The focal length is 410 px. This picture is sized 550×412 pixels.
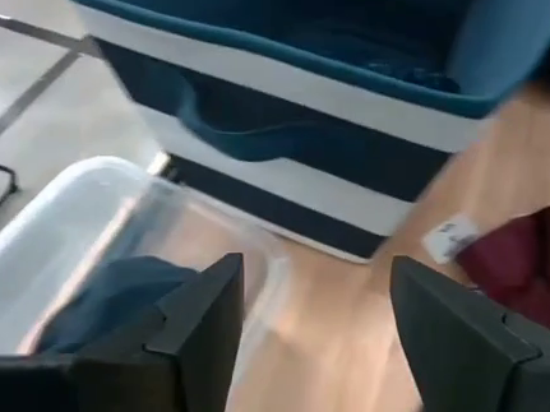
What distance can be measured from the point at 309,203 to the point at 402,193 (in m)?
0.10

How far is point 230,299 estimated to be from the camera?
8.2 cm

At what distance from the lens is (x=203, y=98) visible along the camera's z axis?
10.54 inches

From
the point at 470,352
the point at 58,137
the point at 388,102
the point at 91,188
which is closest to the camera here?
the point at 470,352

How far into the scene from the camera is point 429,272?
0.09 m

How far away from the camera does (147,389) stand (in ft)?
0.15

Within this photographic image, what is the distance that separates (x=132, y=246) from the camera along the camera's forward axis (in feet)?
1.32

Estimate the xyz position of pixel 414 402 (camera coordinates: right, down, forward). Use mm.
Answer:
(123, 174, 359)

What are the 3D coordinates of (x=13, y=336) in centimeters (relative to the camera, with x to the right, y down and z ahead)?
(-20.3, 10.1, 32.3)

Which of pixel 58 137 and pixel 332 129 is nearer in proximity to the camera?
pixel 332 129

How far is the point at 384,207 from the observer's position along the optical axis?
0.30m

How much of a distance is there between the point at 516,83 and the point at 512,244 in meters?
0.28

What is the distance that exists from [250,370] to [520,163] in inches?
15.41

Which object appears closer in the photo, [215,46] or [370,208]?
[215,46]

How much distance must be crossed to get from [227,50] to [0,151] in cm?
182.8

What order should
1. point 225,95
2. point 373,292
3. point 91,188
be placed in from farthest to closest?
point 373,292
point 91,188
point 225,95

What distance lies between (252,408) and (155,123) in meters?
0.26

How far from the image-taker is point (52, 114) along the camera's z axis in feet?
5.88

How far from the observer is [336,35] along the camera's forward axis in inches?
21.99

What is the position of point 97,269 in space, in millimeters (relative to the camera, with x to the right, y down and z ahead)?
(-156, 56, 366)

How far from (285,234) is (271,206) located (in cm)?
5.6

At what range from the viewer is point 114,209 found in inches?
14.08

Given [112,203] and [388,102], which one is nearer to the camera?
[388,102]
